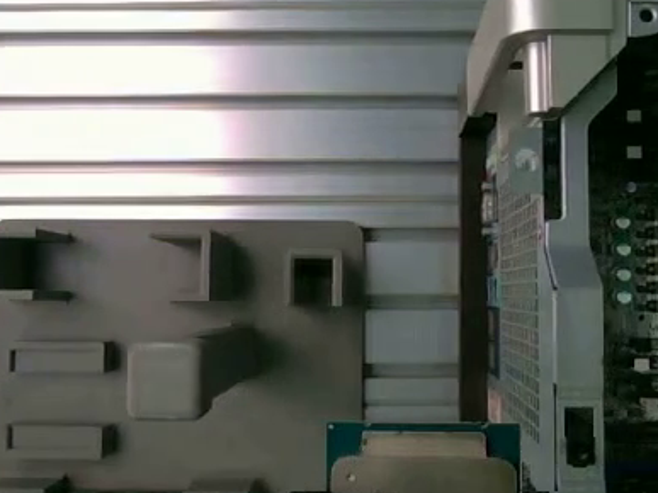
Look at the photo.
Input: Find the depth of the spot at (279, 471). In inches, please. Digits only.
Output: 15.2
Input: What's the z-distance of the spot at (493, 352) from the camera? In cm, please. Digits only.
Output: 34.9
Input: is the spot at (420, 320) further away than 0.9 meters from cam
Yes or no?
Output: no
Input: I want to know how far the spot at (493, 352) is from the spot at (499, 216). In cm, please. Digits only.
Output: 7.2
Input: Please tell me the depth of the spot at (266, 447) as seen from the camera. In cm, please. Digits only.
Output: 38.9
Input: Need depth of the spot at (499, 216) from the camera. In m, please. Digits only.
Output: 0.340
